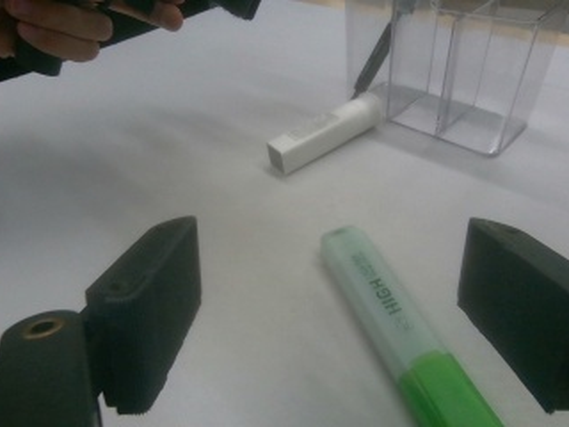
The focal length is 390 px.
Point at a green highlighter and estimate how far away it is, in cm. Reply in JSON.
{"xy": [445, 401], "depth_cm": 13.4}
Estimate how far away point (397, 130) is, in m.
0.292
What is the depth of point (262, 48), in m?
0.437
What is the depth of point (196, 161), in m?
0.286
